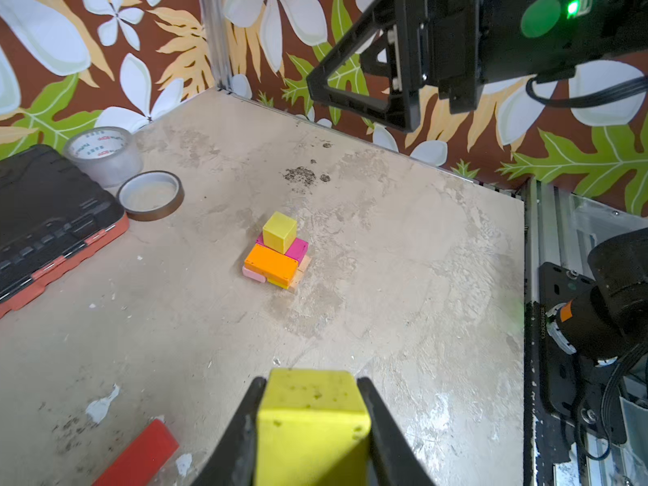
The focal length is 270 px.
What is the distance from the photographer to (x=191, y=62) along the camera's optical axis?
1.994 feet

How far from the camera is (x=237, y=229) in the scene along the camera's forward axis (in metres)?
0.398

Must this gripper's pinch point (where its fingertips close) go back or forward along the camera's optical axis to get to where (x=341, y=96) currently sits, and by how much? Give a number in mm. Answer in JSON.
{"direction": "forward", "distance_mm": 84}

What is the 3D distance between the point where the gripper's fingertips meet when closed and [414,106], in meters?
0.144

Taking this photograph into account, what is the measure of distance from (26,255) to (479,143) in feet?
2.326

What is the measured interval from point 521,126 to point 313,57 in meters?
0.418

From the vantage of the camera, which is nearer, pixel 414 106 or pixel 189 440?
pixel 414 106

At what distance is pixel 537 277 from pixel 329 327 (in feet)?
1.018

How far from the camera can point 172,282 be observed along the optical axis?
336 mm

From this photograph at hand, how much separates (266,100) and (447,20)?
2.141 feet

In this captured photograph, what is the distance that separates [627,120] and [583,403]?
40.0cm

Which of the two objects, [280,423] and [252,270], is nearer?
[280,423]

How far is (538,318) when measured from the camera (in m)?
0.365

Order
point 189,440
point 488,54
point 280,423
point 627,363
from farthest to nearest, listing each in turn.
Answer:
1. point 627,363
2. point 189,440
3. point 488,54
4. point 280,423

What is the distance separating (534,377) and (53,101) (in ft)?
2.483

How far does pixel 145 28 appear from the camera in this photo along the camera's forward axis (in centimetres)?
49.1

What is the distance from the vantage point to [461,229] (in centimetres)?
44.8

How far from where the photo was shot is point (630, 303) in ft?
0.835

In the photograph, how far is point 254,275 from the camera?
33.0 cm

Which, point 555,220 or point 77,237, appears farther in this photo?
point 555,220

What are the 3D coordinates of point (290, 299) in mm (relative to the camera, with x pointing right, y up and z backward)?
(-42, -66, -341)

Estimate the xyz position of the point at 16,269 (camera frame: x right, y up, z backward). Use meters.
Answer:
(-0.327, -0.027, -0.273)

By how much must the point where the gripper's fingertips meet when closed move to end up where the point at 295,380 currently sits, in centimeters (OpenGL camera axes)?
(-0.4, 0.7, 0.4)

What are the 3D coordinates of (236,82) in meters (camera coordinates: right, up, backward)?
(-0.234, 0.399, -0.707)

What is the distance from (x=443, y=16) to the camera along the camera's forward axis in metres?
0.136

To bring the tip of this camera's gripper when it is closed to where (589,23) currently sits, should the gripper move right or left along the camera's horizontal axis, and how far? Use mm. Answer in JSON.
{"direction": "right", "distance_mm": 128}

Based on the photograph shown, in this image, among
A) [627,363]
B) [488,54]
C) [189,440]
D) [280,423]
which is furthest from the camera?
[627,363]
